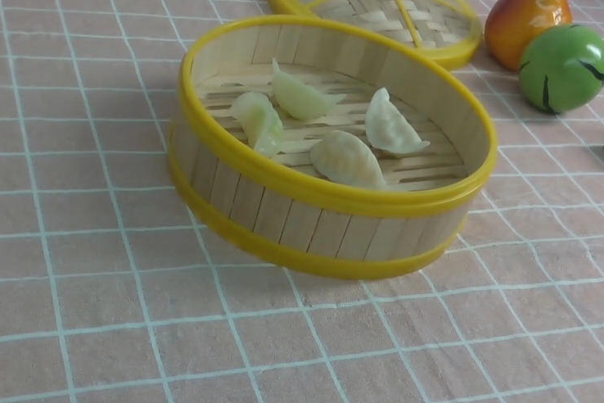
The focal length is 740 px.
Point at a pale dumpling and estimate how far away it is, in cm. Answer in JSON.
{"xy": [392, 136], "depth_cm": 52.7}
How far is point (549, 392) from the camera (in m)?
0.456
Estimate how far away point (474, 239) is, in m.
0.550
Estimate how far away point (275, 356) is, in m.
0.426
